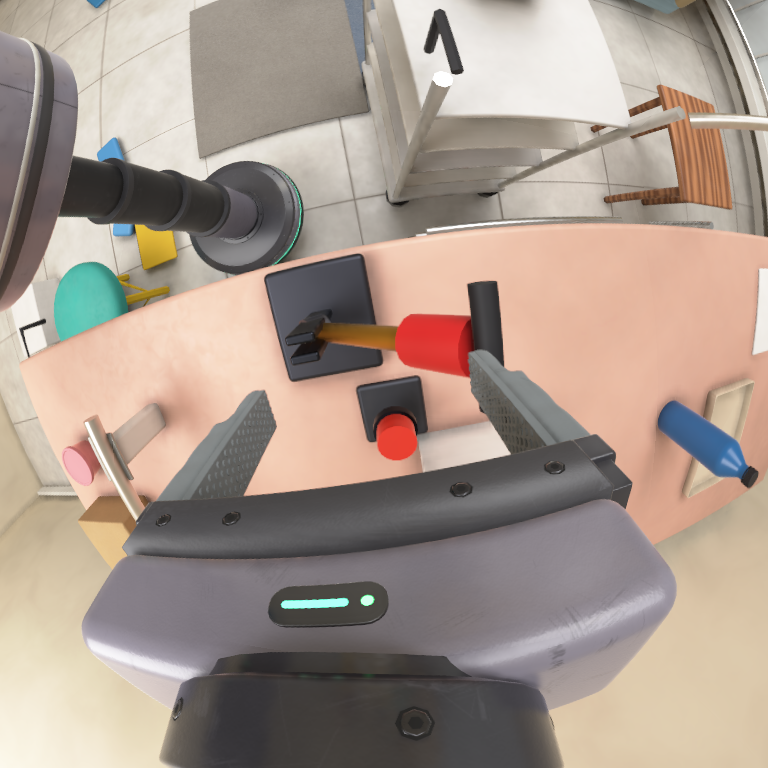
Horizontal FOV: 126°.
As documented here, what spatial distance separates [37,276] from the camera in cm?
124.2

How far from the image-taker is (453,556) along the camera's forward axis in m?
0.051

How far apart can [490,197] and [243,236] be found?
98.6cm

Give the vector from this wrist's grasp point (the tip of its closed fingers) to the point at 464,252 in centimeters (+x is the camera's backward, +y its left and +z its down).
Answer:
(-27.2, -12.2, -18.9)

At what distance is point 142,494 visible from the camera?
600 mm

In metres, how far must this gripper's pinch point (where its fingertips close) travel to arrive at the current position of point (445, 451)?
0.337

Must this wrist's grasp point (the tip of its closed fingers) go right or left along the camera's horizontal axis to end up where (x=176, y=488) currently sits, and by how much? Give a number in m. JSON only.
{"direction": "left", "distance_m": 0.062}

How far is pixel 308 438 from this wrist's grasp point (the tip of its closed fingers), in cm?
39.7

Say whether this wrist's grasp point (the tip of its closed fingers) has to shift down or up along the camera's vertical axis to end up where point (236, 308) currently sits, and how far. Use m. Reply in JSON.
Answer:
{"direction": "up", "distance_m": 0.115}

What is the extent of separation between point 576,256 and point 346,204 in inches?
41.83

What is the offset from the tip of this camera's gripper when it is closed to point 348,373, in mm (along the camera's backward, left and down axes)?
(-332, 45, -20)

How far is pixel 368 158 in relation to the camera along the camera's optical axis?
1199 mm

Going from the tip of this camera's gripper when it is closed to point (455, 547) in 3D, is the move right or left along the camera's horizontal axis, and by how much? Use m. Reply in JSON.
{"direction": "right", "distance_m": 0.020}

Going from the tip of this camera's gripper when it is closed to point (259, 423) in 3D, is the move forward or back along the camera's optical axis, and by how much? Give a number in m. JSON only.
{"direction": "back", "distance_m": 0.020}

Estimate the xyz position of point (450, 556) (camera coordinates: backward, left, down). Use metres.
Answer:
(-0.051, -0.011, 0.028)

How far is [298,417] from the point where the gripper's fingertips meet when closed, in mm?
381

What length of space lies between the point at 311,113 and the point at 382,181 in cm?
43.1

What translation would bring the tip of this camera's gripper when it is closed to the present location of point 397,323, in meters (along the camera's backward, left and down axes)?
(-0.307, -0.028, -0.090)

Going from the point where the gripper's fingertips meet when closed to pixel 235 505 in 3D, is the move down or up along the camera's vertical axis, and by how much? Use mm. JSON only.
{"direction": "down", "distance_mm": 25}

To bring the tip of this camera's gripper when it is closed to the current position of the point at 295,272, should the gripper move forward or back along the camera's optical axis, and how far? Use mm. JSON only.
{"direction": "forward", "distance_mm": 247}
